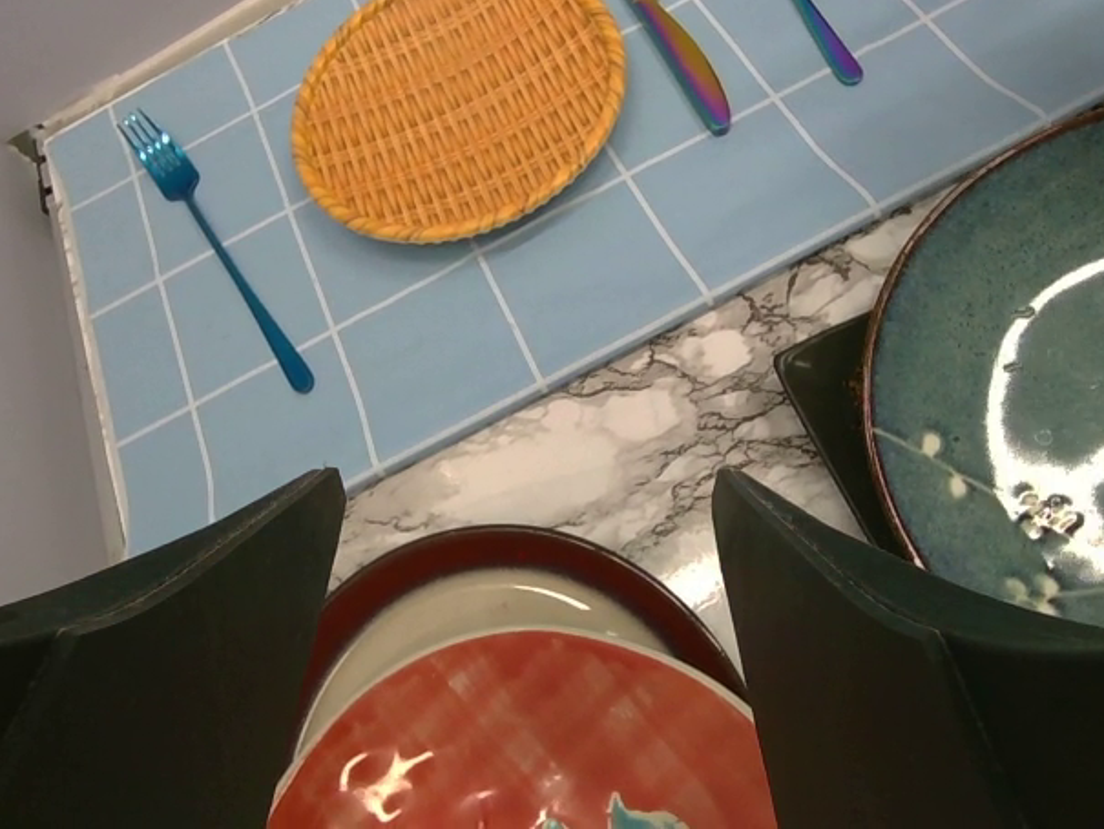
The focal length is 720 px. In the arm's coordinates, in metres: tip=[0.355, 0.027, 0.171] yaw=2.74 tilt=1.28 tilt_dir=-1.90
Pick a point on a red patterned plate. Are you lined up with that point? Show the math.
Red patterned plate: pixel (517, 722)
Where the gripper would land if lowered straight down: (621, 580)
Error right in the image ≈ -0.037 m
Error up in the image ≈ -0.048 m
Image right, in the arm's axes = (cos(yaw), sin(yaw)) = (cos(2.74), sin(2.74)) = (-0.920, 0.391)
Image up, in the arm's axes = (-sin(yaw), cos(yaw)) = (-0.391, -0.920)
Move = error right × image right + error up × image up = -0.037 × (-0.920, 0.391) + (-0.048) × (-0.391, -0.920) = (0.053, 0.030) m
Goal = tip + move = (0.355, 0.027) + (0.053, 0.030) = (0.408, 0.057) m
Distance to move = √(0.053² + 0.030²) = 0.061 m
Lined up (within 0.02 m)? 0.061 ≥ 0.02, so no
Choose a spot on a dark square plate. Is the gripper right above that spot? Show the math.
Dark square plate: pixel (825, 373)
Where the gripper would land if lowered straight down: (621, 580)
Error right in the image ≈ 0.083 m
Error up in the image ≈ 0.075 m
Image right, in the arm's axes = (cos(yaw), sin(yaw)) = (cos(2.74), sin(2.74)) = (-0.920, 0.391)
Image up, in the arm's axes = (-sin(yaw), cos(yaw)) = (-0.391, -0.920)
Move = error right × image right + error up × image up = 0.083 × (-0.920, 0.391) + 0.075 × (-0.391, -0.920) = (-0.106, -0.037) m
Goal = tip + move = (0.355, 0.027) + (-0.106, -0.037) = (0.249, -0.010) m
Distance to move = √((-0.106)² + (-0.037)²) = 0.112 m
Lined up (within 0.02 m)? 0.112 ≥ 0.02, so no
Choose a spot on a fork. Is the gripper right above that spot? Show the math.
Fork: pixel (214, 247)
Where the gripper would land if lowered straight down: (621, 580)
Error right in the image ≈ -0.215 m
Error up in the image ≈ 0.184 m
Image right, in the arm's axes = (cos(yaw), sin(yaw)) = (cos(2.74), sin(2.74)) = (-0.920, 0.391)
Image up, in the arm's axes = (-sin(yaw), cos(yaw)) = (-0.391, -0.920)
Move = error right × image right + error up × image up = -0.215 × (-0.920, 0.391) + 0.184 × (-0.391, -0.920) = (0.126, -0.253) m
Goal = tip + move = (0.355, 0.027) + (0.126, -0.253) = (0.481, -0.226) m
Distance to move = √(0.126² + (-0.253)²) = 0.283 m
Lined up (within 0.02 m)? 0.283 ≥ 0.02, so no
